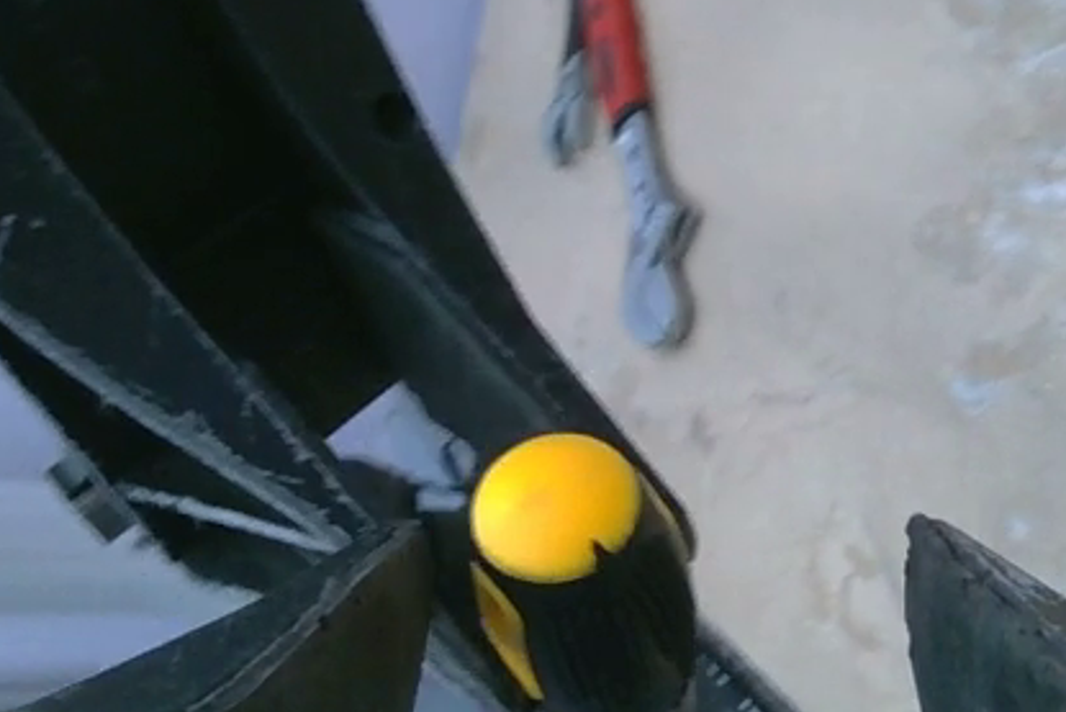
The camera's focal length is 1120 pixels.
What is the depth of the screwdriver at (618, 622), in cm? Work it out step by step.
Real size ≈ 2.8 cm
Opposite edges: (484, 632), (694, 617)
Size in the image = √((694 − 484)² + (632 − 617)²) = 211 px
Depth = focal length × real size / size in the image = 1120 × 2.8 / 211 = 14.9 cm
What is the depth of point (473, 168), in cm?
78.2
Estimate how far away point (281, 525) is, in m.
0.166
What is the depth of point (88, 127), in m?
0.162
